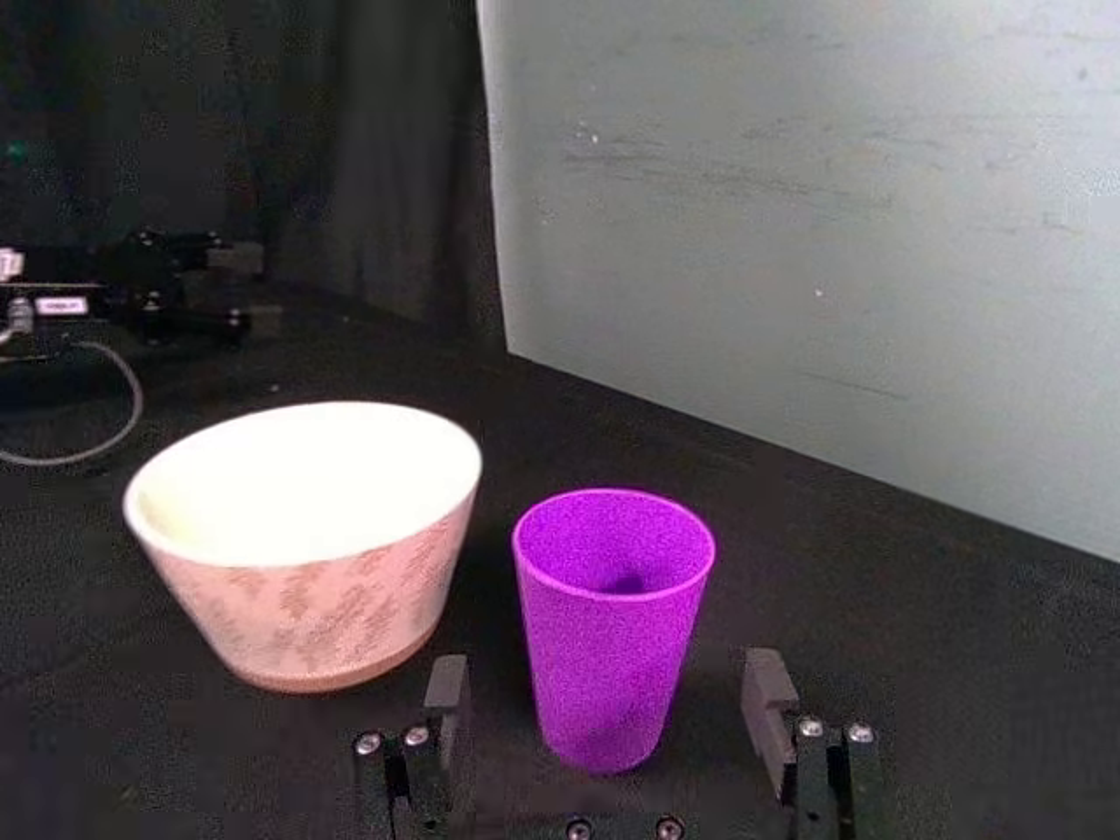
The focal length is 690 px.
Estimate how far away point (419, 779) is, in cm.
12.7
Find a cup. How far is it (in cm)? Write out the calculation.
Location: (613, 560)
Edges: (553, 749), (631, 490)
Size in the image = √((631 - 553)² + (749 - 490)²) = 270 px
Real size ≈ 9.7 cm
Distance from the camera = focal length × real size / size in the image = 690 × 9.7 / 270 = 24.8 cm
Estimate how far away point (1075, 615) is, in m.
0.332
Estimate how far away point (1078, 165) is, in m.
0.553
